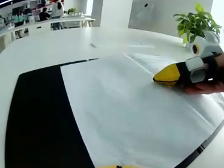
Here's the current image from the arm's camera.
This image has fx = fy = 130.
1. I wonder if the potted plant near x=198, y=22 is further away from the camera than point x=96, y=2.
No
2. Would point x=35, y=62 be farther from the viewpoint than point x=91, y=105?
Yes
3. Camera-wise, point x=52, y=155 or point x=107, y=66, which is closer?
Point x=52, y=155
